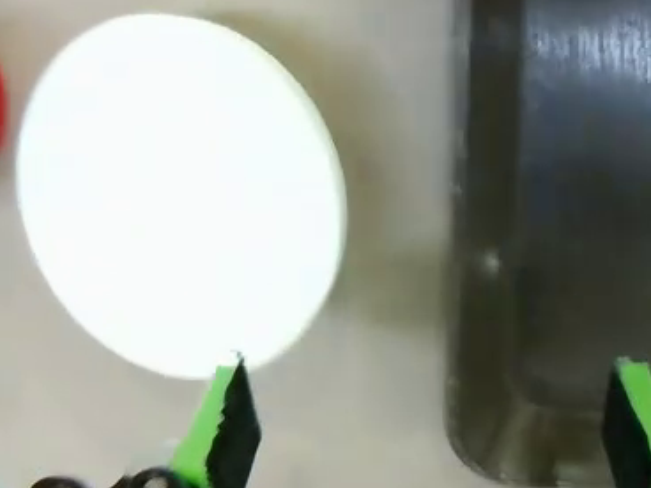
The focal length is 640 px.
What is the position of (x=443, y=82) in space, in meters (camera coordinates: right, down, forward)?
(0.037, -0.052, 0.199)

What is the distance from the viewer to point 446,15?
19.2 cm

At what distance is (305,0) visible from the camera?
204 millimetres

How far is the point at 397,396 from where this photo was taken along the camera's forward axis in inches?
9.58

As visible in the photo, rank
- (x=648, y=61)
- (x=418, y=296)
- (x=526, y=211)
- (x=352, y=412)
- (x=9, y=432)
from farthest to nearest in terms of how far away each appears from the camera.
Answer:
(x=9, y=432) > (x=352, y=412) > (x=418, y=296) > (x=526, y=211) > (x=648, y=61)

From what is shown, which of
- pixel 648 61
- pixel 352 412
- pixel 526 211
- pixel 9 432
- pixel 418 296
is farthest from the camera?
pixel 9 432

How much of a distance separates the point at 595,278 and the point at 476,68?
3.33 inches

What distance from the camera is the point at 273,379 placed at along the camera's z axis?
0.846 ft

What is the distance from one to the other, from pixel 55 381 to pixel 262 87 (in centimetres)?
21.0

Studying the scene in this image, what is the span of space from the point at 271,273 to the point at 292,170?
32 millimetres

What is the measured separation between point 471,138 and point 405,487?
0.156 m

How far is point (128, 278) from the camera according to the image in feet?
0.680

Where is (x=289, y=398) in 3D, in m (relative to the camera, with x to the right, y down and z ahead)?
(-0.016, 0.063, 0.259)

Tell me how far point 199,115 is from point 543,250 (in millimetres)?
119

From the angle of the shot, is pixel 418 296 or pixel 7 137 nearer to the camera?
pixel 418 296

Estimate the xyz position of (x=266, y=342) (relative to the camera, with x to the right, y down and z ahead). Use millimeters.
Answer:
(-18, 30, 194)

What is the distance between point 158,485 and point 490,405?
5.91 inches

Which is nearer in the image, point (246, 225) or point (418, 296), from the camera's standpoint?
point (246, 225)

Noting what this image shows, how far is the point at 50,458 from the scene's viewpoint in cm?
32.8

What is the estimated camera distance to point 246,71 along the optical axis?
0.559 ft

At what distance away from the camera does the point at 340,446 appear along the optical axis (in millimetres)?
260

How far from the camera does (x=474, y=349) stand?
0.679 feet

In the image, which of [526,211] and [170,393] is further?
[170,393]
